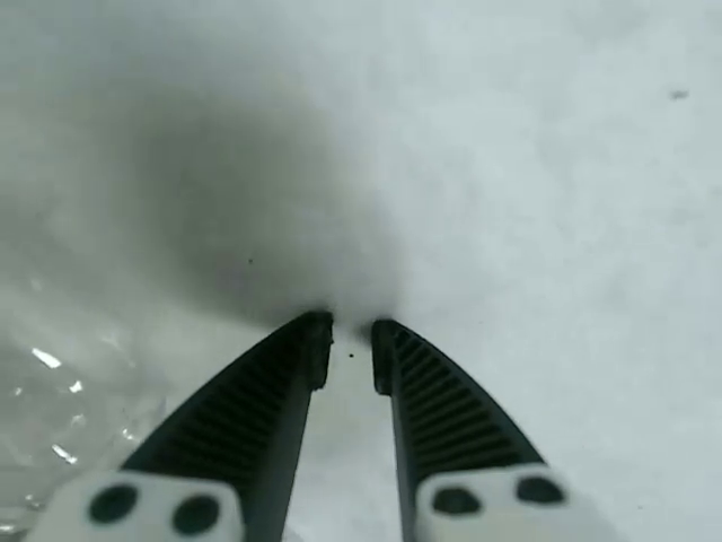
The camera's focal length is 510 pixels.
Compute the norm of the vector from the spot at pixel x=449, y=238 to the bare white table at x=542, y=168. Answer in inches. Leave out the unit.
1.0

Out of the spot at pixel x=62, y=295 and the bare white table at x=542, y=168, which one is the farther away?
spot at pixel x=62, y=295

How far away does the spot at pixel x=449, y=238 sit from the point where this was shot in inches? Leave out the unit.
4.8

Could you tell me how far apart the spot at pixel x=477, y=267 and the spot at pixel x=676, y=239 really are in inches? Leave out the unit.
1.8

